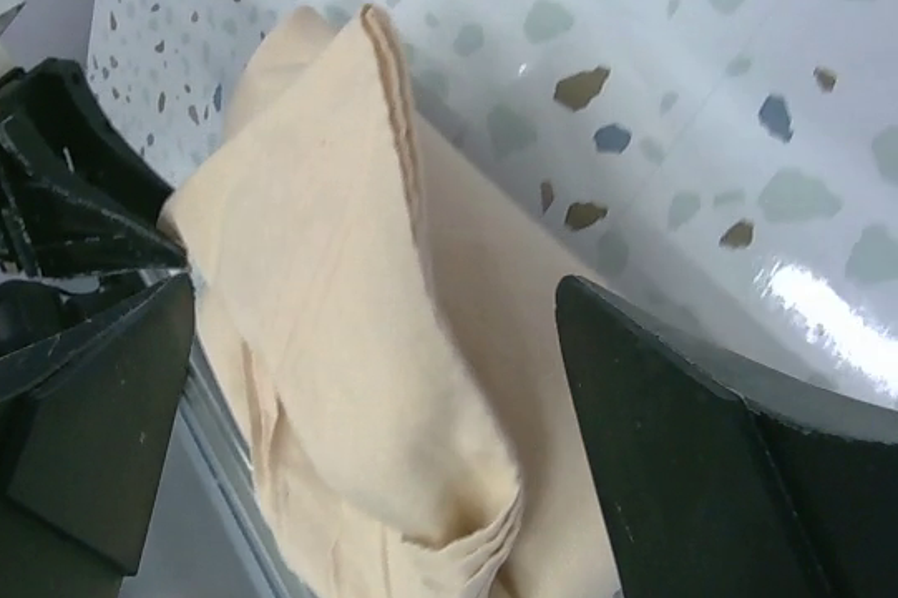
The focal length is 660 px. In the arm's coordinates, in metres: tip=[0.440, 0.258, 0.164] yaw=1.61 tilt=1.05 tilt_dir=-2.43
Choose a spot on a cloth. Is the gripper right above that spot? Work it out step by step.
Cloth: at (375, 301)
Where the gripper would land: (666, 225)
Offset right in the picture ≈ -0.055 m
Offset up in the picture ≈ -0.023 m
Picture right, in the arm's axes = (cos(yaw), sin(yaw)) = (cos(1.61), sin(1.61)) = (-0.039, 0.999)
Picture up, in the arm's axes = (-sin(yaw), cos(yaw)) = (-0.999, -0.039)
Move = offset right × picture right + offset up × picture up = -0.055 × (-0.039, 0.999) + (-0.023) × (-0.999, -0.039) = (0.025, -0.054) m
Target = tip + move = (0.440, 0.258) + (0.025, -0.054) = (0.465, 0.204) m
Length of the move = √(0.025² + (-0.054)²) = 0.060 m
Lined up (within 0.02 m)? 0.060 ≥ 0.02, so no
